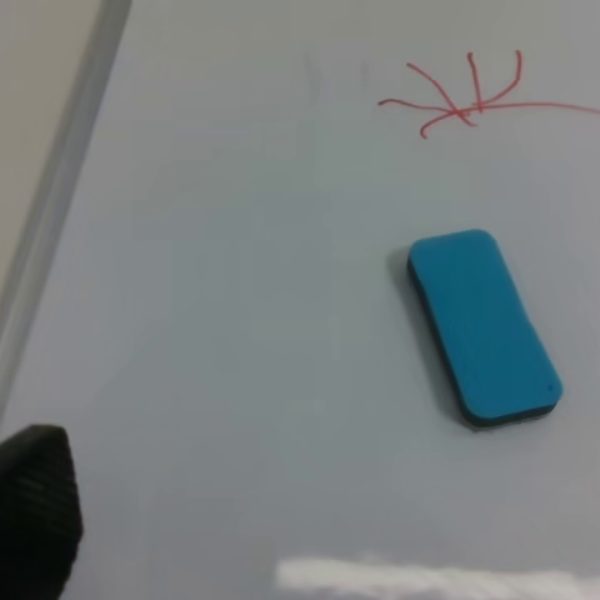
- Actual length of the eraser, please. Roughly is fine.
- It's about 104 millimeters long.
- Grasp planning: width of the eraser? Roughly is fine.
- Around 47 millimeters across.
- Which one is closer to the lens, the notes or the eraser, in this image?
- The eraser sits closer.
